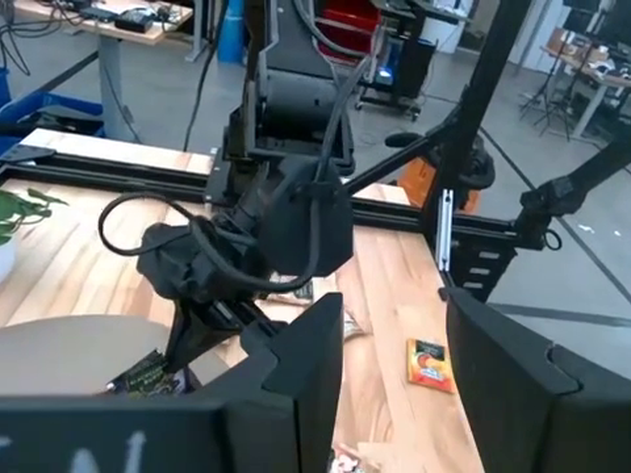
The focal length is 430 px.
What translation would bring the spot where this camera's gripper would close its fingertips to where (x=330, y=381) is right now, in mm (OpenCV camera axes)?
(-18, 9, -23)

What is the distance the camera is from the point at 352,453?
45.0 centimetres

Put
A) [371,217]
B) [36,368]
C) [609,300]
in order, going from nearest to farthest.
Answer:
[36,368], [371,217], [609,300]

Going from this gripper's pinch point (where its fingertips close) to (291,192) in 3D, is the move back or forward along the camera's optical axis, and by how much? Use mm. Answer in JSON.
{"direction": "forward", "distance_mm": 156}

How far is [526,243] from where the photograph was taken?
0.881 m

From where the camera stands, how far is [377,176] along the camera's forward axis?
761mm

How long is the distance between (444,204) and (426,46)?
3383mm

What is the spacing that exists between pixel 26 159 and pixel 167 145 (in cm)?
205.2

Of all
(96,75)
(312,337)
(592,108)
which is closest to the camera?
(312,337)

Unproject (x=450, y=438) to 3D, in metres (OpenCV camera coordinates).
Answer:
(0.160, 0.239, 0.485)

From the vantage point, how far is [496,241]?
859 millimetres

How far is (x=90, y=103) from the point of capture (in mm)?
2408

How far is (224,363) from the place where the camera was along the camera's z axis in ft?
1.700

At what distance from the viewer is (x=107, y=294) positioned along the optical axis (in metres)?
0.573

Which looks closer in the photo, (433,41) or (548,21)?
(433,41)

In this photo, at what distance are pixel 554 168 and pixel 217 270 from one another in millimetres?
4126

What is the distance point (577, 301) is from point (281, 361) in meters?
2.587

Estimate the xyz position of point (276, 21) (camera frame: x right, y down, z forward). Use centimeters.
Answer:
(-3.2, -18.4, 36.9)

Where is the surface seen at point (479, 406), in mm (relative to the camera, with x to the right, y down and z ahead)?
(33, 34, 82)

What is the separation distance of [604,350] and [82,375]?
2.213 m

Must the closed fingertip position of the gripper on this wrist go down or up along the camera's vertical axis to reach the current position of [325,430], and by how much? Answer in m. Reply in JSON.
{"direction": "down", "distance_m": 0.018}

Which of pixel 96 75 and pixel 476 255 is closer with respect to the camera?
pixel 476 255

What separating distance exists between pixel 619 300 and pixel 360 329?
239.1cm

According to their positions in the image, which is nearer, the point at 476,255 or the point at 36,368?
the point at 36,368

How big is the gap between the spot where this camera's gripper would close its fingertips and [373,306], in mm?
549

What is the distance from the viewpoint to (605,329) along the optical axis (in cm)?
203.9

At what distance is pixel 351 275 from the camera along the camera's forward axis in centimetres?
69.7
